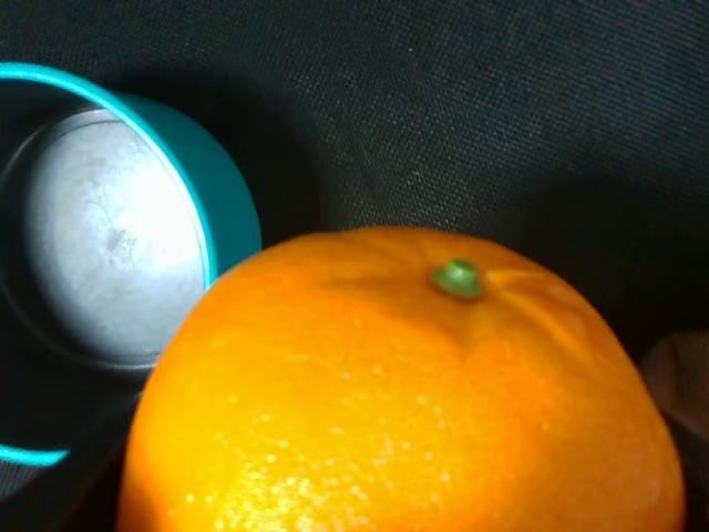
What's the depth of point 468,87 in this frame? In cm, please.
22.1

Quick check: how far is point 418,161 from point 606,156? In cm, please.
6.1

Is point 65,216 less than 10 cm from the camera? Reply YES or NO.
NO

